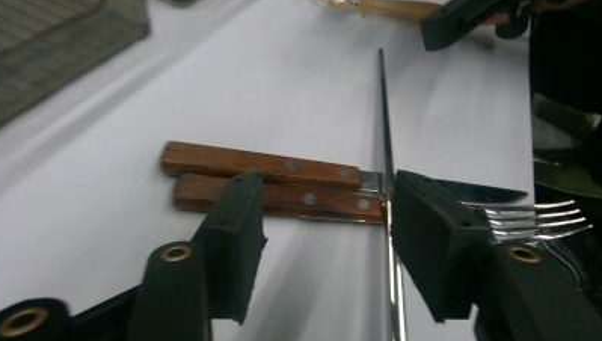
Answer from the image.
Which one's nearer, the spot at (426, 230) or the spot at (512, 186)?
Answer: The spot at (426, 230).
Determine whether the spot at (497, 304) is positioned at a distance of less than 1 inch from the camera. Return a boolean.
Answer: False
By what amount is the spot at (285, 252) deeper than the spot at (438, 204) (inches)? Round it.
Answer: 3 inches.
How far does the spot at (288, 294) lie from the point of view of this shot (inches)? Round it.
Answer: 5 inches.
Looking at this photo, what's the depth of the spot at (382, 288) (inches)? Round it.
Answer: 6 inches.
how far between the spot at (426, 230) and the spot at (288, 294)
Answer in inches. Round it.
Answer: 3 inches.
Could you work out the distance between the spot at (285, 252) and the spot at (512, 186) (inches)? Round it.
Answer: 6 inches.
